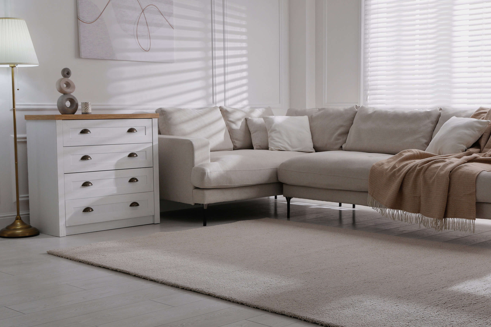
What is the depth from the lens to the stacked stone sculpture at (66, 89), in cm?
394.9
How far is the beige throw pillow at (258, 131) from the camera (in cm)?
499.6
